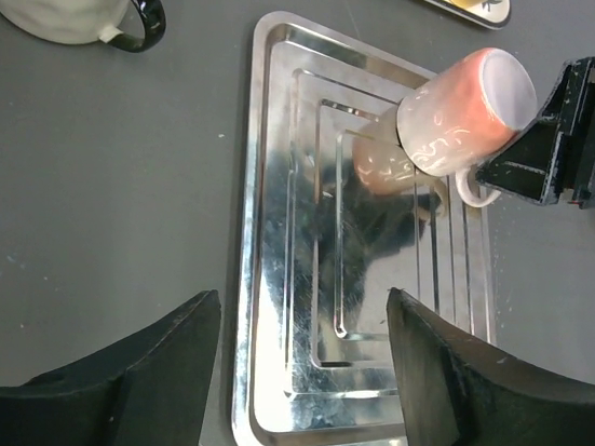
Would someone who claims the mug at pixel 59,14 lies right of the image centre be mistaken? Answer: yes
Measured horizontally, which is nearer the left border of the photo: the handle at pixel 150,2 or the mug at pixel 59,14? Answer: the mug
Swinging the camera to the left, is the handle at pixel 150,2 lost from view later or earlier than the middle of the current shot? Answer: later
